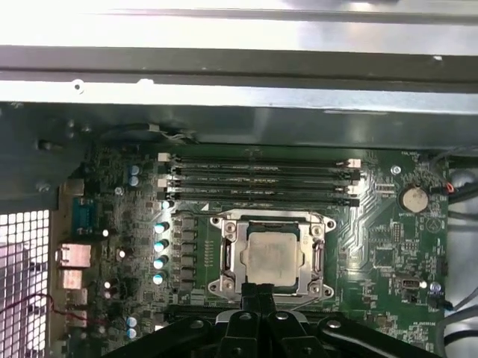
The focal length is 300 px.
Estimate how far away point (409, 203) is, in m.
0.235
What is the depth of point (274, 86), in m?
0.096
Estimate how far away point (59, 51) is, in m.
0.097
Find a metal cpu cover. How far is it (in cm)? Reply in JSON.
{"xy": [269, 246], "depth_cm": 23.5}
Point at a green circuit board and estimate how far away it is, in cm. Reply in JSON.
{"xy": [381, 244], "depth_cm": 24.1}
